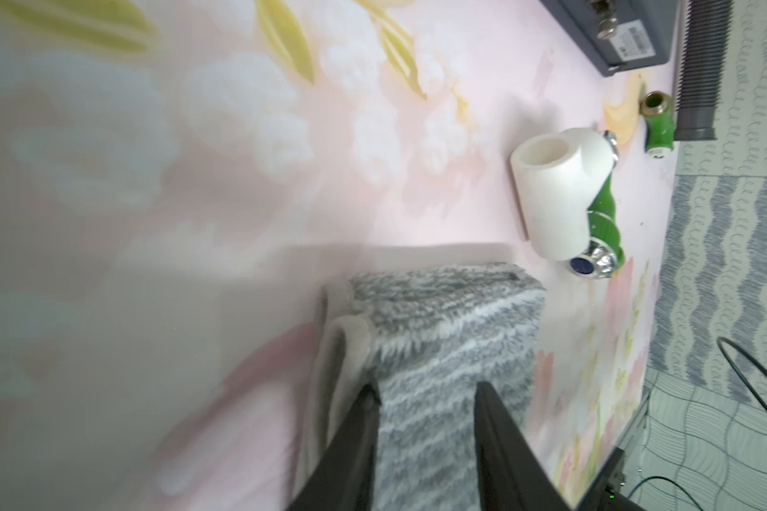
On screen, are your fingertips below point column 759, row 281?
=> Yes.
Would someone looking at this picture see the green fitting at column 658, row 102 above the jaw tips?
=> Yes.
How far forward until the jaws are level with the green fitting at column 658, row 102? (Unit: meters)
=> Approx. 0.294 m.
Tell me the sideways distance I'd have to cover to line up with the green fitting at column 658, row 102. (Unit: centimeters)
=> Right 24.6 cm.
